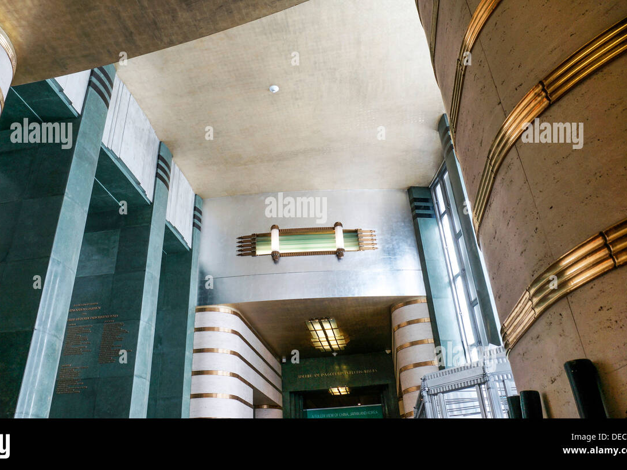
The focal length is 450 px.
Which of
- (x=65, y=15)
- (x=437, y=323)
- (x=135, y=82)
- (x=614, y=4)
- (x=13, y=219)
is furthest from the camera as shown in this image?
(x=437, y=323)

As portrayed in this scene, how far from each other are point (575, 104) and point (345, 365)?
1352cm

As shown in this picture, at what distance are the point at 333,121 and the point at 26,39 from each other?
6.28 m

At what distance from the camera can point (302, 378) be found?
1474cm

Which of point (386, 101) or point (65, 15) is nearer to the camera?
point (65, 15)

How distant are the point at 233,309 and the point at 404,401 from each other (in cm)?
471

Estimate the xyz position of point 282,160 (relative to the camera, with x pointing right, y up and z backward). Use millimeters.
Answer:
(-758, 1803, -10940)

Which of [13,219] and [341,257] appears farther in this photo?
[341,257]

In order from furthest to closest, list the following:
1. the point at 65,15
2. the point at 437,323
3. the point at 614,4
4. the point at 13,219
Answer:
the point at 437,323
the point at 13,219
the point at 65,15
the point at 614,4

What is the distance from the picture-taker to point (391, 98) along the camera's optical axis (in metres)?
9.45

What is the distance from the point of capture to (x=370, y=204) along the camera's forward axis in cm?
1224

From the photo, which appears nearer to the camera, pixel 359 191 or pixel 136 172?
pixel 136 172

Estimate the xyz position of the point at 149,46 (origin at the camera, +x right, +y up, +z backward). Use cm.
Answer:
(-178, 205, -482)

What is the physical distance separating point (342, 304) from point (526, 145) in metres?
9.09

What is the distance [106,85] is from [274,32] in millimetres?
2999

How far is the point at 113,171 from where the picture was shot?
8.14 m

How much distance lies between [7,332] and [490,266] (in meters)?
5.36

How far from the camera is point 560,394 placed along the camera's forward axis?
2142 mm

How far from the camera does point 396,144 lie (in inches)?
425

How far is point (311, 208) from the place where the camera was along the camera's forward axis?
1208 centimetres

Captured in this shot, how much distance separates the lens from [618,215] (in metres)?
1.90

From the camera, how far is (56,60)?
4.90 m

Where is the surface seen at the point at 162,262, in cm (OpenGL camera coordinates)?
(-374, -68, -1105)
